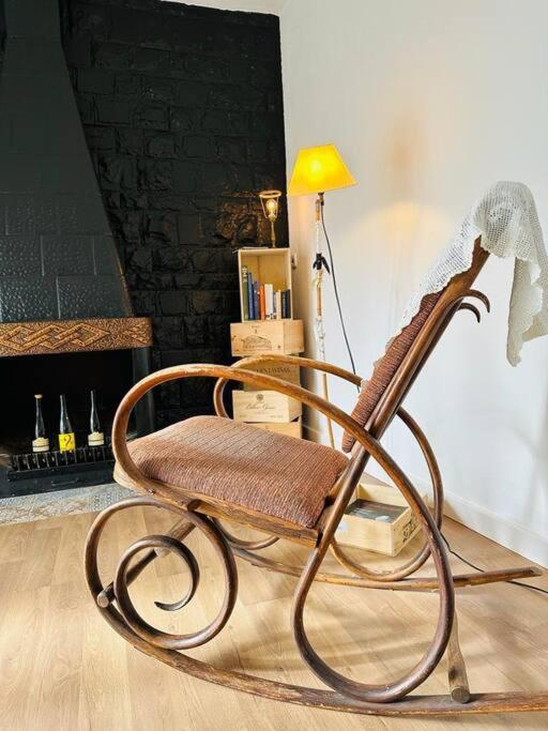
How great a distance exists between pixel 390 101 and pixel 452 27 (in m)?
0.44

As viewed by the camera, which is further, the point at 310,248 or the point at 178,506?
the point at 310,248

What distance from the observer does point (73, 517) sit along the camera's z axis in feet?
7.36

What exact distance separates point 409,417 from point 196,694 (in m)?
0.88

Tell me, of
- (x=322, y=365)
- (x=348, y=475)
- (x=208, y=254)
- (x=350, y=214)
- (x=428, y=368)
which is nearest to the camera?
(x=348, y=475)

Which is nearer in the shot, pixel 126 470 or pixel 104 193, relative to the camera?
pixel 126 470

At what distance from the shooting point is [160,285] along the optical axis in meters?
3.19

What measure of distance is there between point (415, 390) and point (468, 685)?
1.29 m

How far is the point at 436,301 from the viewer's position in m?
1.04

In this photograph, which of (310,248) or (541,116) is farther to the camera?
(310,248)

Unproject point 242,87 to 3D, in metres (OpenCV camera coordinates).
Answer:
(-0.20, -1.74, 3.27)

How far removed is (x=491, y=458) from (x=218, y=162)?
2.40 m

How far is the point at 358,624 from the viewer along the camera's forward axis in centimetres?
138

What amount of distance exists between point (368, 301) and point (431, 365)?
55 cm

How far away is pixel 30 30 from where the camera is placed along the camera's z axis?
271cm

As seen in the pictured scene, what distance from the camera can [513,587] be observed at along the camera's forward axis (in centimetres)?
154

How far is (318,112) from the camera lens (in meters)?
2.94

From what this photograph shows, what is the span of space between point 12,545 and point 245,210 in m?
2.31

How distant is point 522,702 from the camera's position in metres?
1.04

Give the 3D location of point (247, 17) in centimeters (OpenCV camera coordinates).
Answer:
(-16, -217, 325)

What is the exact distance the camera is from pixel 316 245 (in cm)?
281

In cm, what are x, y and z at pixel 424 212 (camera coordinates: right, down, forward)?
(61, -62, 212)

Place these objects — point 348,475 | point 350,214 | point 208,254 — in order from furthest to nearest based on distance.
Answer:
point 208,254
point 350,214
point 348,475
